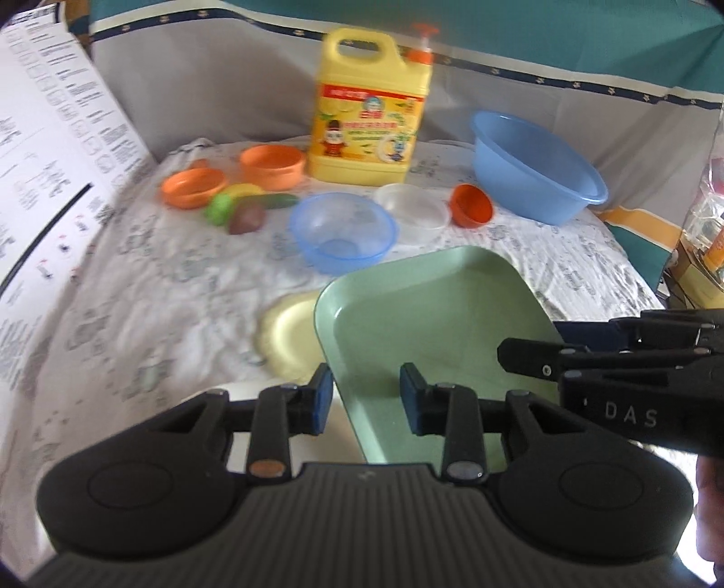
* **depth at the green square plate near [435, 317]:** 19 cm
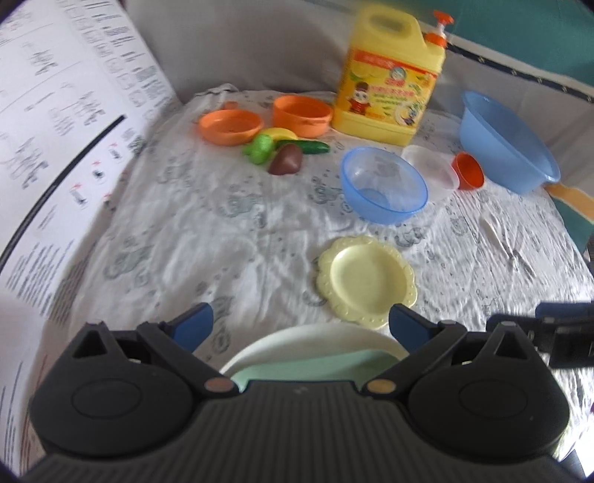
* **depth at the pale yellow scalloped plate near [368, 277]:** 25 cm
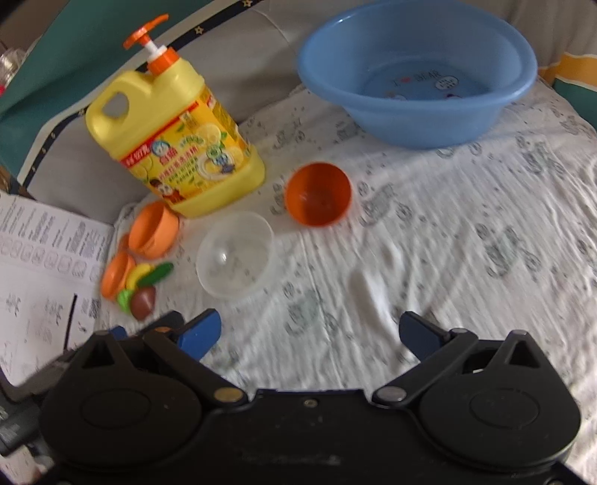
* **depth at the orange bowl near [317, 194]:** 28 cm
